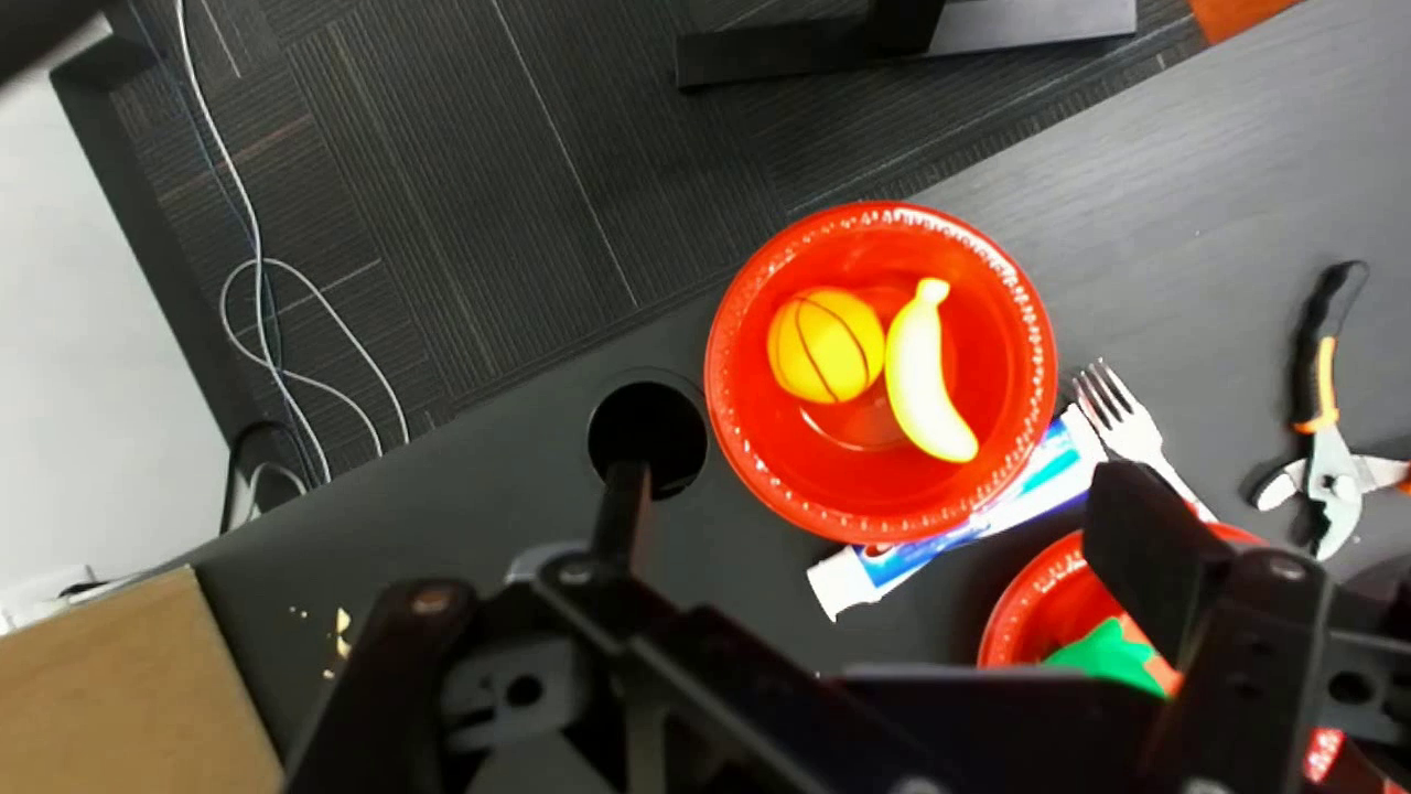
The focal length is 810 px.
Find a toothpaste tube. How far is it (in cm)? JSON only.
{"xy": [860, 575], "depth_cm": 44.3}
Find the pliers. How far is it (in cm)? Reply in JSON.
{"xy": [1335, 475], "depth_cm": 41.6}
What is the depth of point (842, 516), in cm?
42.4
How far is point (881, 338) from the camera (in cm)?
42.1
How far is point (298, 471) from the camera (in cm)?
130.9
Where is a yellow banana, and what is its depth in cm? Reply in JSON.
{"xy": [938, 431], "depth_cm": 40.7}
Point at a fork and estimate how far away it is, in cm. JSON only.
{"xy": [1119, 417], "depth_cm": 43.5}
